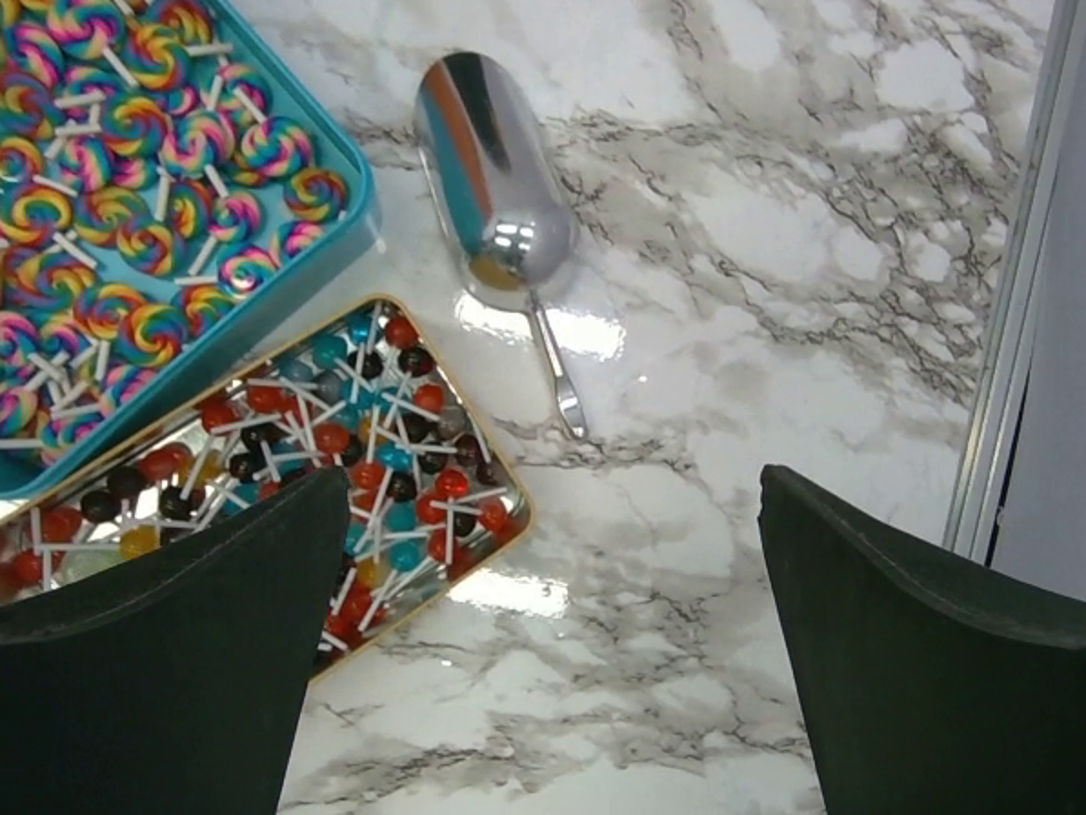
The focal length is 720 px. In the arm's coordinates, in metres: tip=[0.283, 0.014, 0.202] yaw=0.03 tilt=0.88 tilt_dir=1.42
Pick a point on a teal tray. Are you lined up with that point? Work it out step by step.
Teal tray: pixel (224, 344)
Where the gripper would land if lowered straight down: (489, 435)
Gap right in the image ~ -0.103 m
Gap up in the image ~ 0.038 m
Image right, in the arm's axes = (cos(yaw), sin(yaw)) = (cos(0.03), sin(0.03)) = (1.000, 0.030)
Image up, in the arm's axes = (-sin(yaw), cos(yaw)) = (-0.030, 1.000)
Move = gap right * image right + gap up * image up = -0.103 * (1.000, 0.030) + 0.038 * (-0.030, 1.000) = (-0.104, 0.035) m
New position = tip + move = (0.283, 0.014) + (-0.104, 0.035) = (0.179, 0.049) m
Length of the move = sqrt((-0.104)**2 + 0.035**2) = 0.110 m
Lined up (within 0.02 m)? 0.110 >= 0.02, so no
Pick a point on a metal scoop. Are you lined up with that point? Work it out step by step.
Metal scoop: pixel (504, 211)
Where the gripper would land if lowered straight down: (489, 435)
Gap right in the image ~ 0.008 m
Gap up in the image ~ 0.094 m
Image right, in the arm's axes = (cos(yaw), sin(yaw)) = (cos(0.03), sin(0.03)) = (1.000, 0.030)
Image up, in the arm's axes = (-sin(yaw), cos(yaw)) = (-0.030, 1.000)
Move = gap right * image right + gap up * image up = 0.008 * (1.000, 0.030) + 0.094 * (-0.030, 1.000) = (0.005, 0.094) m
New position = tip + move = (0.283, 0.014) + (0.005, 0.094) = (0.288, 0.108) m
Length of the move = sqrt(0.005**2 + 0.094**2) = 0.094 m
Lined up (within 0.02 m)? 0.094 >= 0.02, so no
